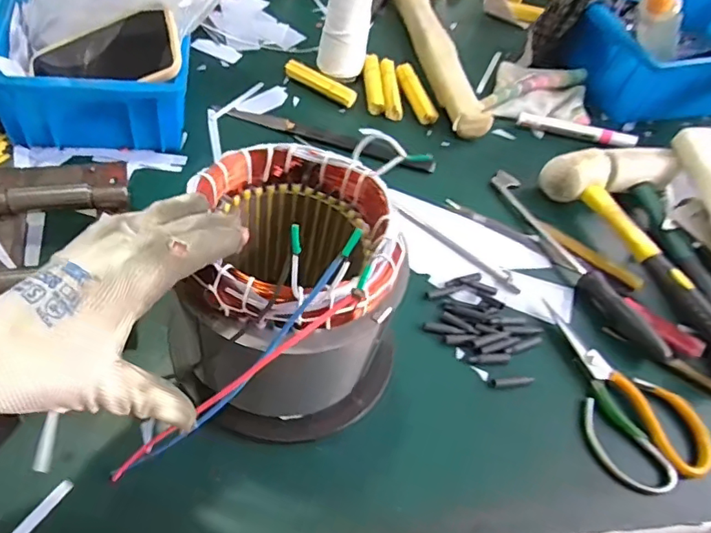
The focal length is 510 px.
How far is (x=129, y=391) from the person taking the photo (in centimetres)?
24.0

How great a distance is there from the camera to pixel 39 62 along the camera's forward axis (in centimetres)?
54.4

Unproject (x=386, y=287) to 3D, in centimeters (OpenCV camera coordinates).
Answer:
(1.6, 1.5, 31.3)

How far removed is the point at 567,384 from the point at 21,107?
594mm

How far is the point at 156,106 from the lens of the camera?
534mm

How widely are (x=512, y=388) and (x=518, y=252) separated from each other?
0.17 meters

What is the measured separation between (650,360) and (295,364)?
0.35 m

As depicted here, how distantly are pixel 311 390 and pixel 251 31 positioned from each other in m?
0.58

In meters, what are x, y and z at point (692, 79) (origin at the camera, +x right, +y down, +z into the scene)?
(0.399, -0.219, 0.744)

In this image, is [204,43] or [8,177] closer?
[8,177]

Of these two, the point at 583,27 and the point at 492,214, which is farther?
the point at 583,27

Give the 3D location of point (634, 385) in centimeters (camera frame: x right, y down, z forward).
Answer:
(24.4, 11.1, 49.9)

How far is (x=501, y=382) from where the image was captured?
1.557ft

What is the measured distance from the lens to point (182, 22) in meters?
0.54

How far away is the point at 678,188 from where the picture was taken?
688mm

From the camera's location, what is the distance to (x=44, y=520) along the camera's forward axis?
0.32 metres

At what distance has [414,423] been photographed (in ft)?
1.50

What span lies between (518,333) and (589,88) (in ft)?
1.40

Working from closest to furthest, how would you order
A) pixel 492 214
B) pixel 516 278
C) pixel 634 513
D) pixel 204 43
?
pixel 634 513 < pixel 516 278 < pixel 492 214 < pixel 204 43

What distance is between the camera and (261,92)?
679 millimetres

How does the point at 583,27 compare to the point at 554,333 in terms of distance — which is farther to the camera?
the point at 583,27

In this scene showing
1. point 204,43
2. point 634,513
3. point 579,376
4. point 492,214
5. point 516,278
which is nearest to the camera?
point 634,513

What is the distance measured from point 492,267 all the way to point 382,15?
477mm
